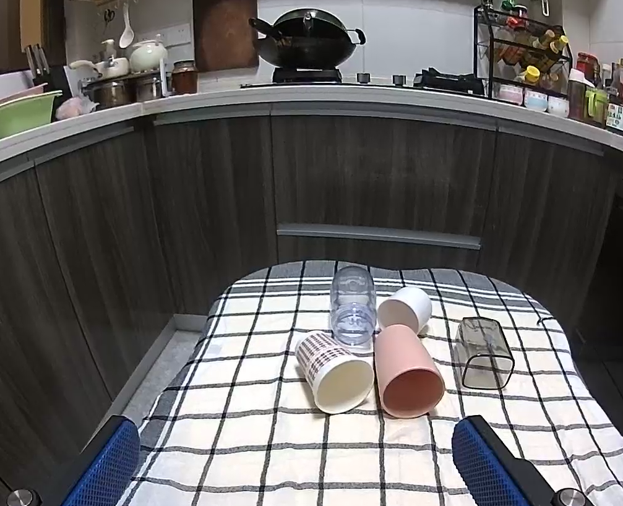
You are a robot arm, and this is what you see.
Question: Tell me by how much the white cup at (404, 309) is farther from the camera than the surface at (304, 421). In m, please.
Answer: 0.115m

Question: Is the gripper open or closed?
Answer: The gripper is open.

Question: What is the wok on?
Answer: The wok is on the stove.

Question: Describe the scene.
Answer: Several cups lie on a checked cloth in a kitchen, in front of dark wood-grain cabinets. On the counter behind are a wok on a stove, some pots and a rack of bottles. Two blue gripper pads show at the bottom of the view.

Question: Are the camera and the patterned cream cup at (335, 371) less than 1m apart? Return a boolean.
Answer: true

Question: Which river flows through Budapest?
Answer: The Danube

